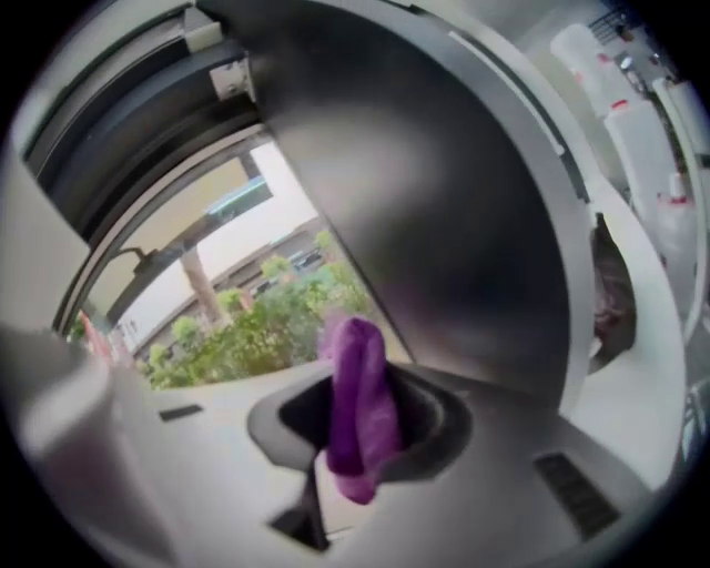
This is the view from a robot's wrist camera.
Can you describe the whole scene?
A soft purple item sits in a dark opening in a grey surface, beside a large, dark, smooth panel. Green plants and a tree trunk can be seen outside on the left, and white bottle-like containers with some red parts are at the upper right. The round lens makes everything look curved, and the corners of the picture are black.
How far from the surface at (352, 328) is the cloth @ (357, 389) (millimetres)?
About 35 millimetres apart.
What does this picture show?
A fisheye view shows a purple piece of fabric-like material in a dark opening on a grey surface, with greenery visible outside.
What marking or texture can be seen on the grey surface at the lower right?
There is a dark rectangular patch that looks like a slotted vent.
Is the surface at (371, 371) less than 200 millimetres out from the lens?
yes
